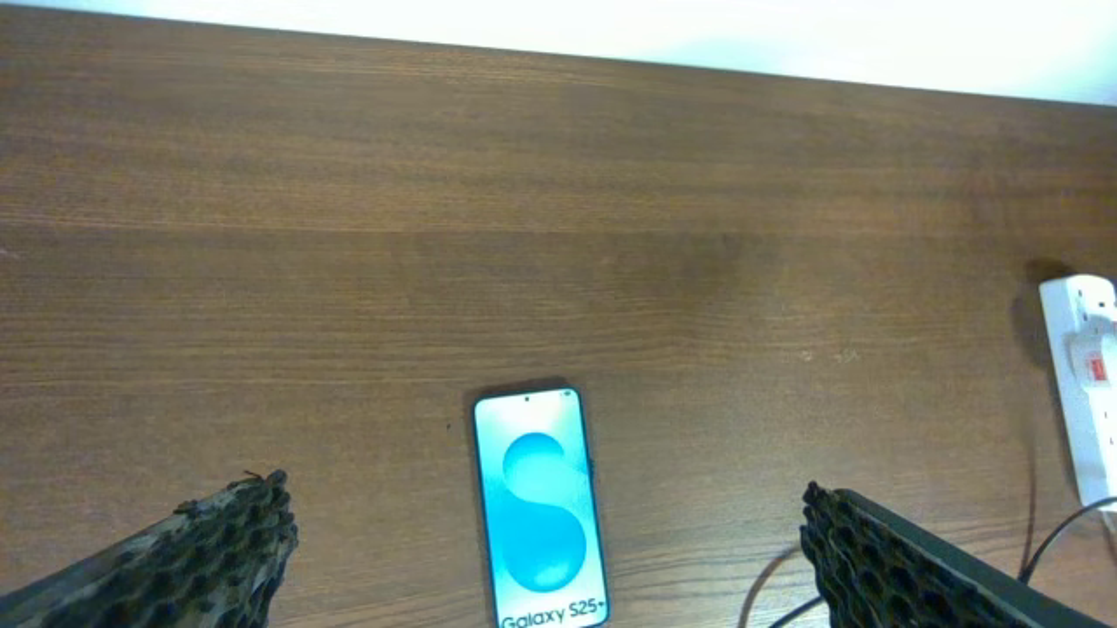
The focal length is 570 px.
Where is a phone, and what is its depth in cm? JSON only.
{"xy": [533, 450], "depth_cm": 38.2}
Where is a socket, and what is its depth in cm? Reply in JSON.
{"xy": [1079, 299], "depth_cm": 50.7}
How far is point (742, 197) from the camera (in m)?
0.47
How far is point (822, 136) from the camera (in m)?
0.50
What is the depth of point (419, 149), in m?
0.41
